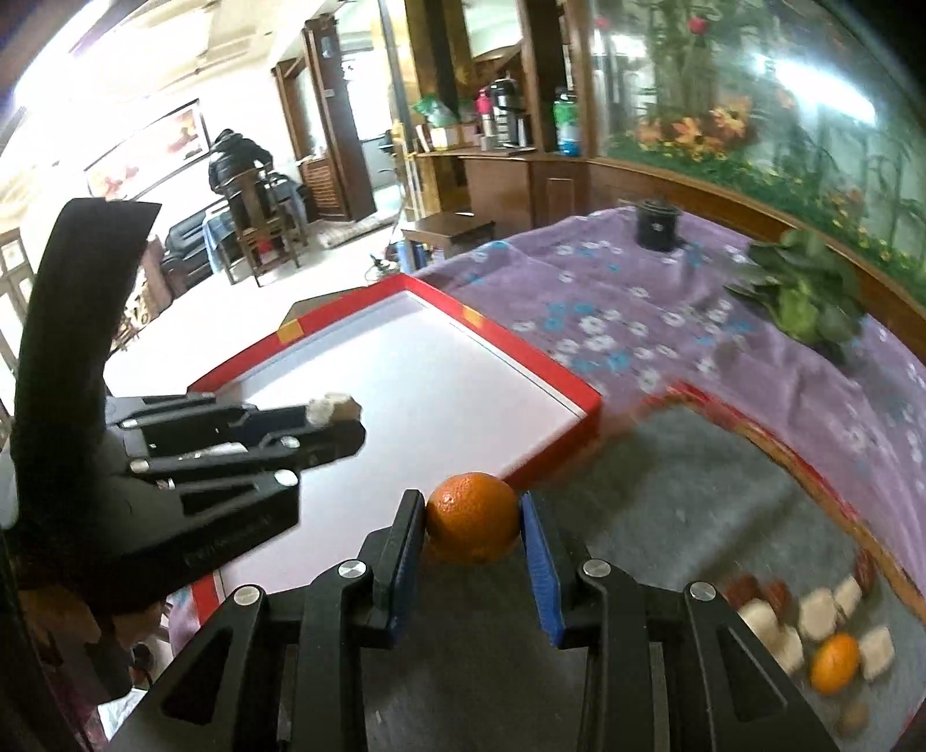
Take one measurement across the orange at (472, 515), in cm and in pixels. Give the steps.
Actual size ≈ 3.0 cm
Edge pixels: (472, 472), (472, 563)
Size in the image = 563 − 472 = 91 px
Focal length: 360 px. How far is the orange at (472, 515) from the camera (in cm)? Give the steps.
Depth = focal length × actual size ÷ size in the image = 360 × 3.0 ÷ 91 = 11.9 cm
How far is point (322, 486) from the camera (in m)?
0.210
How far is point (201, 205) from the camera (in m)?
2.819
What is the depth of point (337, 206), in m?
3.231
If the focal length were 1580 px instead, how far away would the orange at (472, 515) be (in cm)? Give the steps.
Depth = focal length × actual size ÷ size in the image = 1580 × 3.0 ÷ 91 = 52.1 cm
